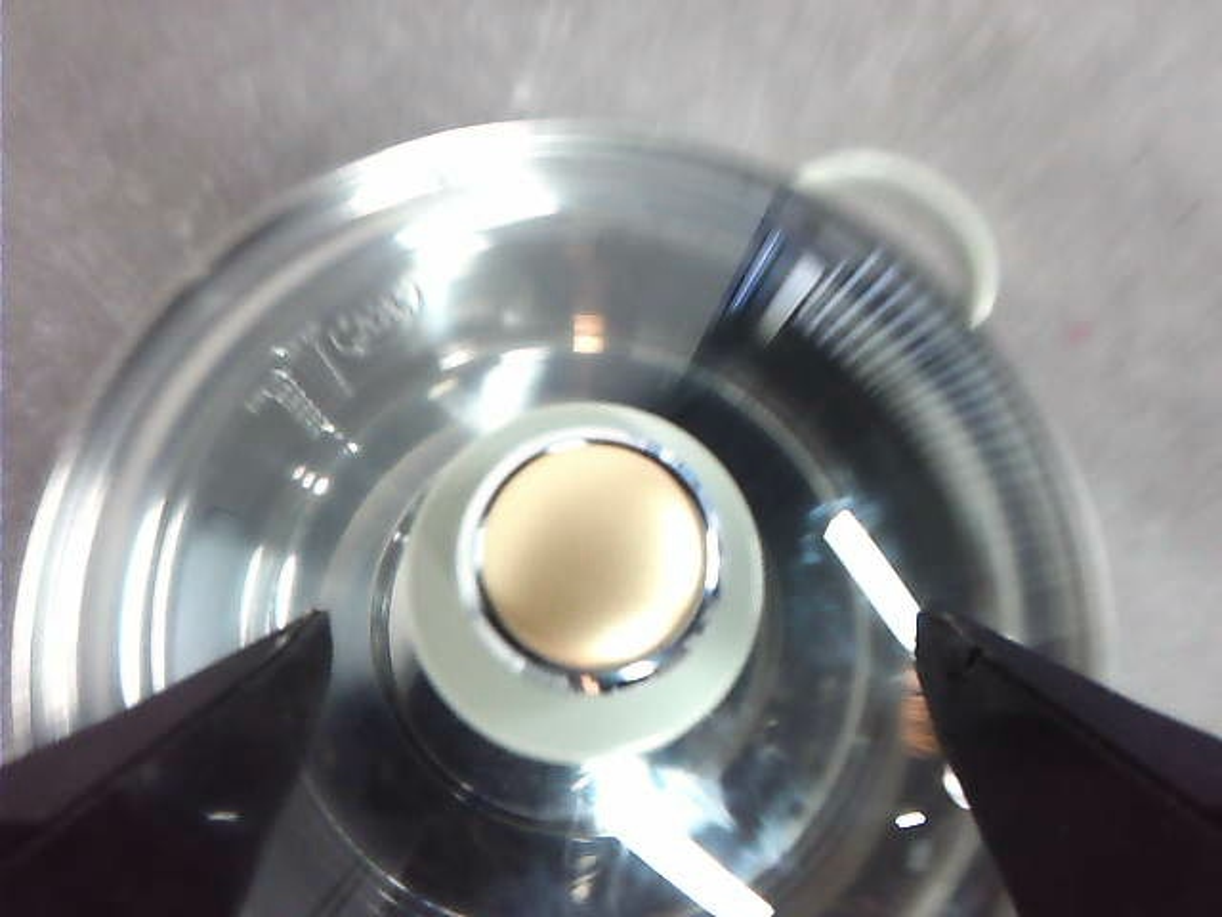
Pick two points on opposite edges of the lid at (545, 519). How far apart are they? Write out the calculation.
Physical span ≈ 24.6 cm
Endpoints: (38, 517), (1075, 522)
Span in pixels = √((1075 − 38)² + (522 − 517)²) = 1037 px
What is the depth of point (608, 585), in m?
0.157
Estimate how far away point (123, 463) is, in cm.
20.1
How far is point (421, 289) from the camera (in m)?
0.234
